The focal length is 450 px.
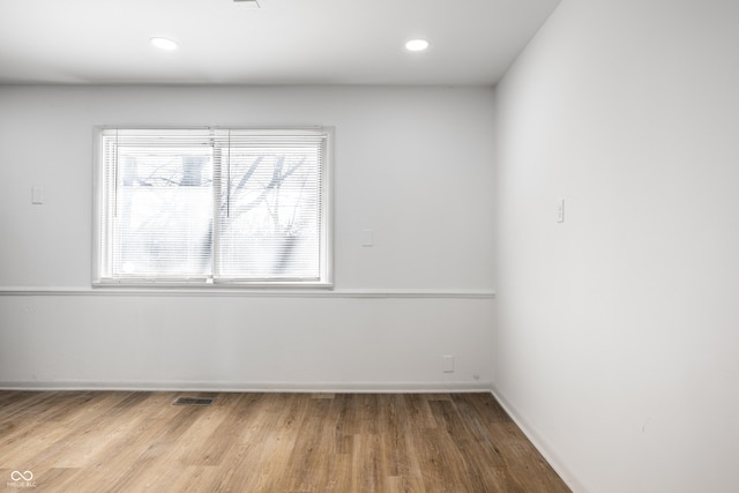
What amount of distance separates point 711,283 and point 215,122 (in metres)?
3.58

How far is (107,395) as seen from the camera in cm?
361

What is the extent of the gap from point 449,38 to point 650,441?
2484 mm

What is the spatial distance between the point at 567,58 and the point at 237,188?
2.65 meters

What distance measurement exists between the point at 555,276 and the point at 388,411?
1585mm

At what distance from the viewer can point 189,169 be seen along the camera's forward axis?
3.81 m

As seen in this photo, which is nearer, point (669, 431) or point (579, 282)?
point (669, 431)

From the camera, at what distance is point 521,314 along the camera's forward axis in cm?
308

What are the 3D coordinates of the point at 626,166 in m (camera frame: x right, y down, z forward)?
(1.04, -0.32, 1.81)

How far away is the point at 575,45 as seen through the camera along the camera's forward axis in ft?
7.50

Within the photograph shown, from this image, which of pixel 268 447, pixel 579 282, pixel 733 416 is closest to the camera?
pixel 733 416

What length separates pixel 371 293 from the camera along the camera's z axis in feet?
12.2

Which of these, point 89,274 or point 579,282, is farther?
point 89,274

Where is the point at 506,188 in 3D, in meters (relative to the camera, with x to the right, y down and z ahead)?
(1.06, -0.45, 3.46)

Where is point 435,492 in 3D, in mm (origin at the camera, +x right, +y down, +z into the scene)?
(327, 1212, 2197)

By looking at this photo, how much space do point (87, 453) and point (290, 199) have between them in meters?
2.23

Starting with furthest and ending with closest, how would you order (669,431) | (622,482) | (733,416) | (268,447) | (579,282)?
(268,447) > (579,282) > (622,482) > (669,431) > (733,416)

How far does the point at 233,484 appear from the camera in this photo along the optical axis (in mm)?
2262

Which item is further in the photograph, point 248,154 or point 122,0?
point 248,154

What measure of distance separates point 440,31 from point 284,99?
1520mm

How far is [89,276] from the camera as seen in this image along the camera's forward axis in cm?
377

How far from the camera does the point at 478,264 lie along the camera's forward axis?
3.77 meters

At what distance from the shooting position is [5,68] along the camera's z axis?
3432mm
